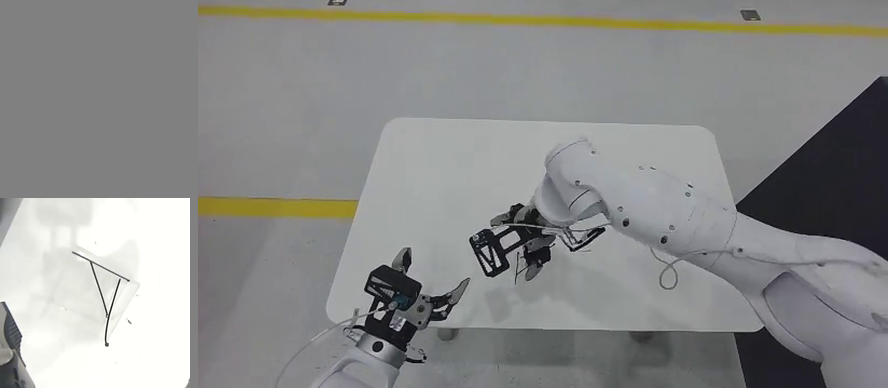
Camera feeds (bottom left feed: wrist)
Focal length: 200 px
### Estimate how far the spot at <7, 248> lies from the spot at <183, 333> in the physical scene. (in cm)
roughly 29.5 cm

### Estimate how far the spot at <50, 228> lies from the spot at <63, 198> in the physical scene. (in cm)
roughly 4.2 cm

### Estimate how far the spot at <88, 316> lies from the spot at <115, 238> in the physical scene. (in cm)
roughly 12.0 cm

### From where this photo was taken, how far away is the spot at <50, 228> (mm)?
264 mm or so.

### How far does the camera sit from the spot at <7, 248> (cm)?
I'd say 26.7 cm.

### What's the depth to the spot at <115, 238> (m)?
Estimated at 0.274 m.

